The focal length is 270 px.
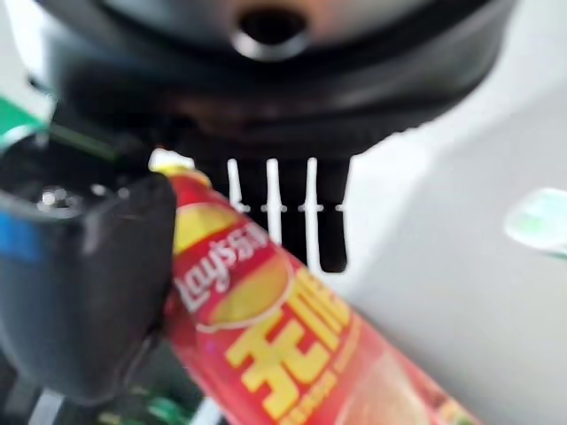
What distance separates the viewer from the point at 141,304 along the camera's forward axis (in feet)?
0.293

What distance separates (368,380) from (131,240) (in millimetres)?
96

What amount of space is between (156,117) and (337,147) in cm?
4.7

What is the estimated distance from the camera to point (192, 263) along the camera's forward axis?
0.347 ft

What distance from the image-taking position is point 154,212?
0.069 m

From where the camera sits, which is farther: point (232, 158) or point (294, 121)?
point (232, 158)

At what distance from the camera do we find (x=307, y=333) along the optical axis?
4.02 inches

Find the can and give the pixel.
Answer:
(292, 337)

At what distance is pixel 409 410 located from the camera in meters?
0.100

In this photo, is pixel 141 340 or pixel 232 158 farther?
pixel 232 158

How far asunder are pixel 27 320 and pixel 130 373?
1.63 inches

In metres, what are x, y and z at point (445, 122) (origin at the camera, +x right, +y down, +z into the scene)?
(0.496, -0.304, 0.817)

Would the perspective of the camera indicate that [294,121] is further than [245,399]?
No

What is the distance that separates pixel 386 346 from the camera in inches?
4.43

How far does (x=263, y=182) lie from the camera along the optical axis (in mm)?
157

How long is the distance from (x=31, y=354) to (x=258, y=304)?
0.067 m

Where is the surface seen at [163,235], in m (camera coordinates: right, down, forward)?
(-0.035, 0.004, 0.078)

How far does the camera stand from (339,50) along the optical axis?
46 mm
